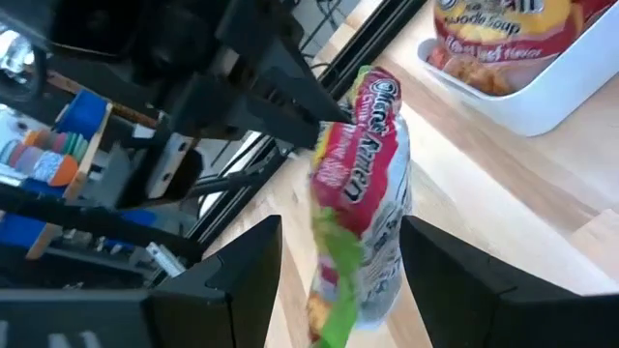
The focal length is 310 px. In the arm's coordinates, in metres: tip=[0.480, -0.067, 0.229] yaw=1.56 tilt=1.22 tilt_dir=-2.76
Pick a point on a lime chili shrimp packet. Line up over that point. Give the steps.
Lime chili shrimp packet: pixel (360, 192)
Where the gripper would land: (546, 337)
Error right in the picture ≈ 0.000 m
Error up in the picture ≈ 0.023 m
Picture right, in the arm's axes = (cos(yaw), sin(yaw)) = (cos(1.56), sin(1.56)) = (0.011, 1.000)
Picture up, in the arm's axes = (-sin(yaw), cos(yaw)) = (-1.000, 0.011)
Move = error right × picture right + error up × picture up = 0.000 × (0.011, 1.000) + 0.023 × (-1.000, 0.011) = (-0.023, 0.000) m
Target = tip + move = (0.480, -0.067) + (-0.023, 0.000) = (0.457, -0.067) m
Length of the move = √((-0.023)² + 0.000²) = 0.023 m
Lined up already (within 0.02 m)? 0.023 ≥ 0.02, so no
